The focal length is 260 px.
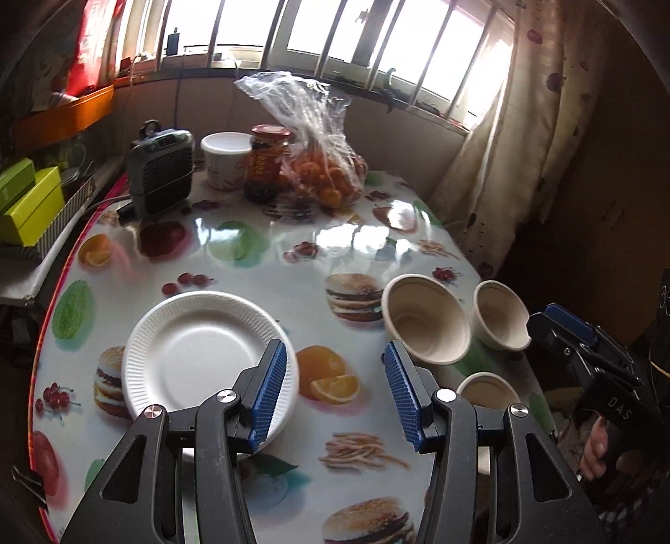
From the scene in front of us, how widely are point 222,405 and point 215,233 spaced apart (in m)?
0.34

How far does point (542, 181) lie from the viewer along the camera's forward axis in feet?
2.22

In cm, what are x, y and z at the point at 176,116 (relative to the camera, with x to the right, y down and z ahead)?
(-39.7, -41.6, 46.4)

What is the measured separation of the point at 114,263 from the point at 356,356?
359 mm

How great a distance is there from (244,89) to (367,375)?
0.50 metres

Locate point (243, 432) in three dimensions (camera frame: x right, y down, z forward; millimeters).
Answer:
(-28, 47, 66)

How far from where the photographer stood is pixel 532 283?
0.85 metres

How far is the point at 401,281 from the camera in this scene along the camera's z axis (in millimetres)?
325

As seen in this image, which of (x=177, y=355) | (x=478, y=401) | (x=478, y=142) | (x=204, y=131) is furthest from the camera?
(x=478, y=142)

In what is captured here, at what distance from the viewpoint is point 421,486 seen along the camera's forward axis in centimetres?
19.9

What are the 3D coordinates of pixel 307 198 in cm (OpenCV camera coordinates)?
(-4.7, -15.5, 46.6)

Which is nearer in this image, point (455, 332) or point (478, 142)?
point (455, 332)

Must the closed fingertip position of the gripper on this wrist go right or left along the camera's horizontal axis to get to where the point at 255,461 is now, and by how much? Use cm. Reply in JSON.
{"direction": "left", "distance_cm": 7.2}

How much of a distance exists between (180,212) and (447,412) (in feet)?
1.48

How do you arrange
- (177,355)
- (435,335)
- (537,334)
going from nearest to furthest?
1. (537,334)
2. (177,355)
3. (435,335)

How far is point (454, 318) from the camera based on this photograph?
321mm

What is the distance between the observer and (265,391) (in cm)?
8.7

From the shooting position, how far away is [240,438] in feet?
0.21

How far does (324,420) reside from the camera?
23.2 cm

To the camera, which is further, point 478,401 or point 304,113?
point 304,113

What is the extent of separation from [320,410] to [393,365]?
0.561ft

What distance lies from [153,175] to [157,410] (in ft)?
1.16

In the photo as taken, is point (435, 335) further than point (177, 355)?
Yes

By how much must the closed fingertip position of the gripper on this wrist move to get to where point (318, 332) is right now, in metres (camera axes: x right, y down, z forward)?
(-0.018, 0.026, 0.171)

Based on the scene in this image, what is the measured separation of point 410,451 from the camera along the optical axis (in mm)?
226

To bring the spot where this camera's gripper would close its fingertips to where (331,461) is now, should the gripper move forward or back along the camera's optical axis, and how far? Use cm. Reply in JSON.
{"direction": "forward", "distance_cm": 7.4}

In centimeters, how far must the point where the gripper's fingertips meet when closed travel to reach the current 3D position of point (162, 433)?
9.2
